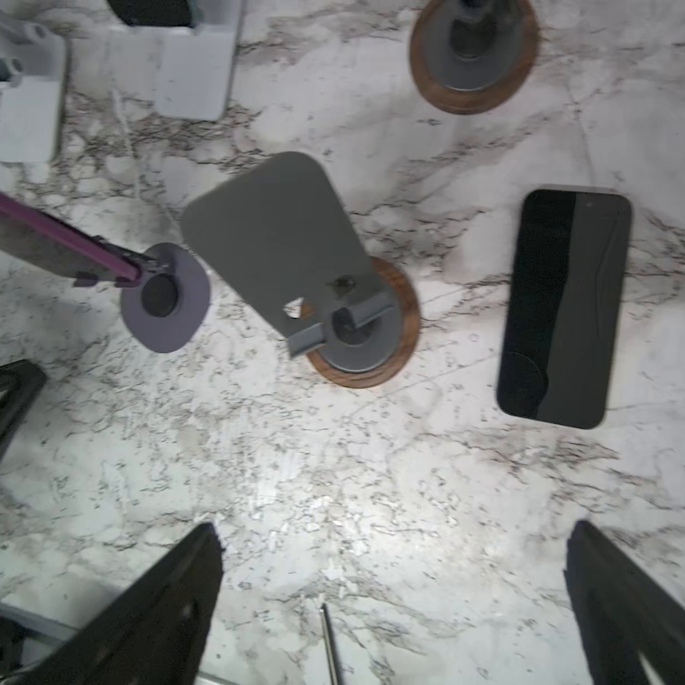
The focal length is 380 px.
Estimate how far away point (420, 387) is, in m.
0.285
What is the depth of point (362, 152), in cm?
30.5
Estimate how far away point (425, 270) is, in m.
0.290
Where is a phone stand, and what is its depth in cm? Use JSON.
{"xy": [268, 226], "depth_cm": 17.5}
